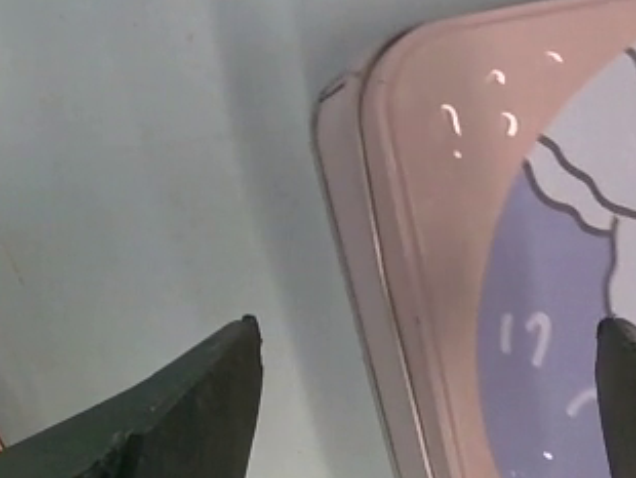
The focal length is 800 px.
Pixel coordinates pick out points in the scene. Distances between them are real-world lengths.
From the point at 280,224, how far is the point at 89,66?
6.5 cm

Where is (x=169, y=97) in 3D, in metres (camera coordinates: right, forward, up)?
(-0.040, 0.225, 0.038)

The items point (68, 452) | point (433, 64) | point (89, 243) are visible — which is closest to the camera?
point (68, 452)

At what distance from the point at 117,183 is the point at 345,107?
0.235ft

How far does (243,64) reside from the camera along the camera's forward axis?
0.749 feet

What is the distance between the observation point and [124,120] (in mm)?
223

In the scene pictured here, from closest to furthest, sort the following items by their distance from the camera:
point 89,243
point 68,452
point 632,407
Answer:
point 68,452 < point 632,407 < point 89,243

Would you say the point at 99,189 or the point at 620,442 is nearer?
the point at 620,442

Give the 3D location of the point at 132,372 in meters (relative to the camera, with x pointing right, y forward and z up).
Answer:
(-0.049, 0.225, -0.036)

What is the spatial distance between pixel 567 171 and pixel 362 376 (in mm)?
93

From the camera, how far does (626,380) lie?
121 mm

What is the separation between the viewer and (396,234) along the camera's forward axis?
17.4 centimetres

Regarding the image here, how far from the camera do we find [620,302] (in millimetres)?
184

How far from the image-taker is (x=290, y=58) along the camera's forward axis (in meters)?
0.23

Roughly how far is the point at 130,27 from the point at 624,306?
0.484ft

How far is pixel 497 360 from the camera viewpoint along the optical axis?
17.8cm

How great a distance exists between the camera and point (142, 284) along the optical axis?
0.23 metres

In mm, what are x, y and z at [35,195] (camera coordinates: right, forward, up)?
(-72, 220, 11)

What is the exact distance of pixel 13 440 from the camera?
0.718 feet

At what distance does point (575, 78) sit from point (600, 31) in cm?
1.3

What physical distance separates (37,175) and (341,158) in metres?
0.08

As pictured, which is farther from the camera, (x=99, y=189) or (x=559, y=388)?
(x=99, y=189)

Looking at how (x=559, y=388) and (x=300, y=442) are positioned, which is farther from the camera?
(x=300, y=442)
